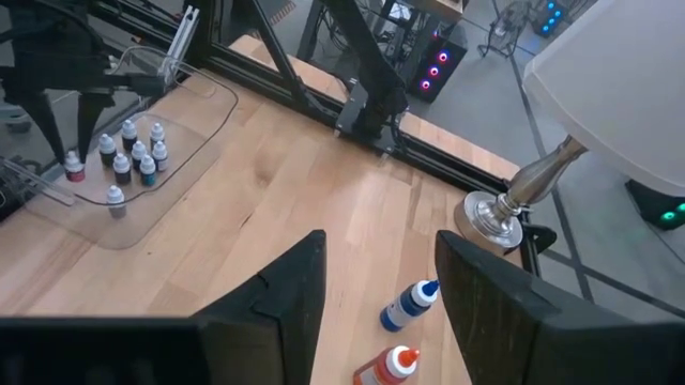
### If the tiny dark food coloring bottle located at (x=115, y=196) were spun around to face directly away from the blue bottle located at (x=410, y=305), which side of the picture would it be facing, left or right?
Left.

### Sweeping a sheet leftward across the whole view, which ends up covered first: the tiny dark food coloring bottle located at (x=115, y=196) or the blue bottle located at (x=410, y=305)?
The blue bottle.

